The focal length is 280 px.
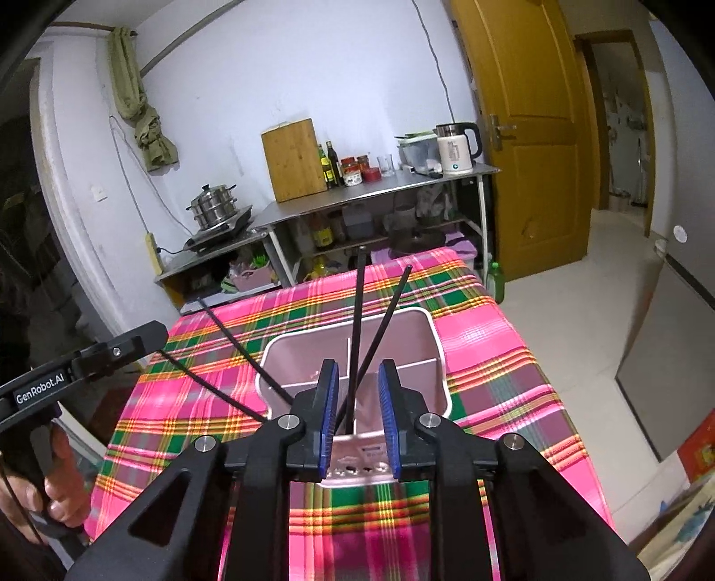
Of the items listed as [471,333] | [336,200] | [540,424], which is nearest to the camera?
[540,424]

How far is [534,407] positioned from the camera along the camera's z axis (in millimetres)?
244

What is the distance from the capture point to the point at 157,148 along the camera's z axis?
115.7 centimetres

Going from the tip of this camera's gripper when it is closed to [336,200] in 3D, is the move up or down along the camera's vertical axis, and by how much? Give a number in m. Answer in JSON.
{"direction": "up", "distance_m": 0.481}

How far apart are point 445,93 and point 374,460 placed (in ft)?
5.777

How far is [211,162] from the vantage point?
1.372m

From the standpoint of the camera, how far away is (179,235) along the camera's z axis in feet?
4.845

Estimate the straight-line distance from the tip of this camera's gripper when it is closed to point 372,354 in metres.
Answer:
0.066

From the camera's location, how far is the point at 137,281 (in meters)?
1.089

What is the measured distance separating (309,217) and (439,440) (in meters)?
1.508

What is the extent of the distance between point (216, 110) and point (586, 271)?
2566 millimetres

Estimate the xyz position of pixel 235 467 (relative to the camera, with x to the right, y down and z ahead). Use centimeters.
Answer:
(-3.6, 4.9, 6.4)

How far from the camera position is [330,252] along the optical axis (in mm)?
1595

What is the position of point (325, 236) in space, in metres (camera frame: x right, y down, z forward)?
(-0.178, -0.365, 1.541)

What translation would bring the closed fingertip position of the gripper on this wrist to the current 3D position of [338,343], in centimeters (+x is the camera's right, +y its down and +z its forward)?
(-1.8, 0.4, 12.5)

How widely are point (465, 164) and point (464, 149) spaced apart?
72 millimetres

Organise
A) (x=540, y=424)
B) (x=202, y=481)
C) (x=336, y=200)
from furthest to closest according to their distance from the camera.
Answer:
(x=336, y=200) > (x=540, y=424) > (x=202, y=481)

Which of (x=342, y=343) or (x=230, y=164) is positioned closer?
(x=342, y=343)

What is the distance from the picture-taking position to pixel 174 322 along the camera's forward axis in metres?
1.339

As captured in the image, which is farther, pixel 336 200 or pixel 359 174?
pixel 359 174

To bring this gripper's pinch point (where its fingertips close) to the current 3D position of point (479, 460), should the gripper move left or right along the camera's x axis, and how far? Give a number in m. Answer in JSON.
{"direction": "right", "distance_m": 0.034}

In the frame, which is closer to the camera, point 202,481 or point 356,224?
point 202,481

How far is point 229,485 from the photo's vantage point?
0.063 metres

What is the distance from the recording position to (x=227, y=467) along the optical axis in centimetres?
6.4

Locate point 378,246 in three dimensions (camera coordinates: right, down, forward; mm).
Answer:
(126, -309, 1557)

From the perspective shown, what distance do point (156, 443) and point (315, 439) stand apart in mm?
457

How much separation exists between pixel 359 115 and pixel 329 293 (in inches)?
49.64
